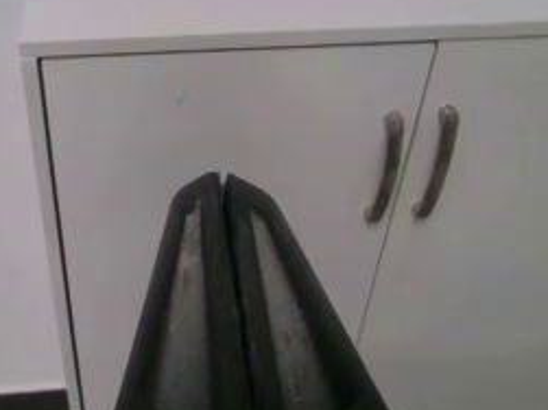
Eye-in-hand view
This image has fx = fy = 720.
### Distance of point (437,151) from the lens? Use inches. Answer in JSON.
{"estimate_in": 20.8}

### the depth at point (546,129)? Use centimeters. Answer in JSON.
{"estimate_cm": 54.1}

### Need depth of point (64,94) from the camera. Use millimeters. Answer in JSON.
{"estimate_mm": 422}

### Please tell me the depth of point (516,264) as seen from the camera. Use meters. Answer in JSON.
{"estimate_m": 0.629}

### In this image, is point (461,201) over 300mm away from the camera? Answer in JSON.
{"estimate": true}

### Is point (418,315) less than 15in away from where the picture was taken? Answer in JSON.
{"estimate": false}

